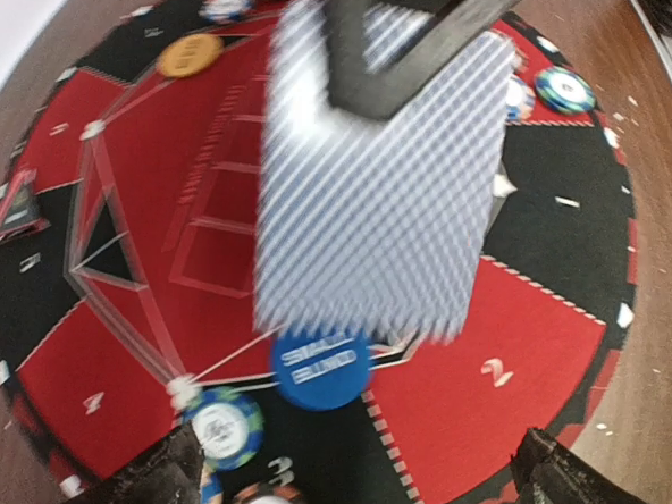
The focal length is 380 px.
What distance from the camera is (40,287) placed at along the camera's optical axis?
204 mm

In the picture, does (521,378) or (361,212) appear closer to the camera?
(361,212)

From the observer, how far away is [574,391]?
0.163 metres

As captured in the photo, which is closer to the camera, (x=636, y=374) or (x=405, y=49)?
(x=405, y=49)

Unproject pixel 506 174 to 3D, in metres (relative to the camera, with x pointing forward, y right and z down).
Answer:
(0.207, 0.100, -0.046)

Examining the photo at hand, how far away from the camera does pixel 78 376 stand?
0.602 feet

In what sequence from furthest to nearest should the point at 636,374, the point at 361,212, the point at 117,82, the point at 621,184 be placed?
the point at 117,82
the point at 621,184
the point at 636,374
the point at 361,212

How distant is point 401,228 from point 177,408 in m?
0.150

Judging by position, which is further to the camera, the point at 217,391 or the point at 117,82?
the point at 117,82

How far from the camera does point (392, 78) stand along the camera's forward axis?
0.282 feet

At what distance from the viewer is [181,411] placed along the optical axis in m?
0.175

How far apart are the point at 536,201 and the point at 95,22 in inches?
17.68

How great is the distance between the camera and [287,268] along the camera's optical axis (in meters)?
0.110

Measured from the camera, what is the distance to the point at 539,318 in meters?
0.178

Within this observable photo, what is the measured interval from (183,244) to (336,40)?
0.156m

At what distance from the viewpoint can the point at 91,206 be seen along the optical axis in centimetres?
22.1

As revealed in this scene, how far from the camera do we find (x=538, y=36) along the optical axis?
0.249m

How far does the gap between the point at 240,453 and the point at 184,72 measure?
0.255 meters

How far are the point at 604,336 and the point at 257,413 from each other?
0.188m

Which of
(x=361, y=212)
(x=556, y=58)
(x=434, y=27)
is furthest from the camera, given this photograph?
(x=556, y=58)

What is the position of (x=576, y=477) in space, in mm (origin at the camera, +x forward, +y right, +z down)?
(60, 51, 48)

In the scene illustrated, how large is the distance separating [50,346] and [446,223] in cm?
23.8

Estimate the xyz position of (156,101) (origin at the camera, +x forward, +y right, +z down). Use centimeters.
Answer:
(24.7, -13.3, -11.1)
